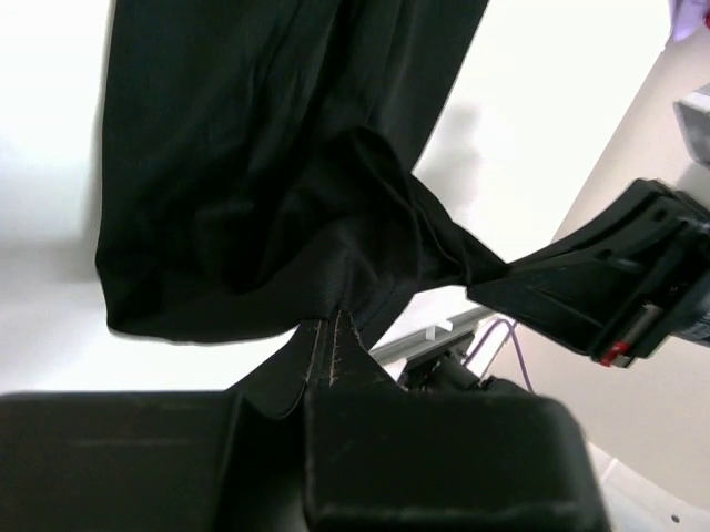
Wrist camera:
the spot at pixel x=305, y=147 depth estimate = 235 mm
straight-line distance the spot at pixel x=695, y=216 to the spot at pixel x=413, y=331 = 321 mm
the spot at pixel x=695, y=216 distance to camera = 232 mm
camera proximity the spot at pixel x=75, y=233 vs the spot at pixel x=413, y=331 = The spot at pixel x=75, y=233
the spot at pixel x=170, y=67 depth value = 169 mm
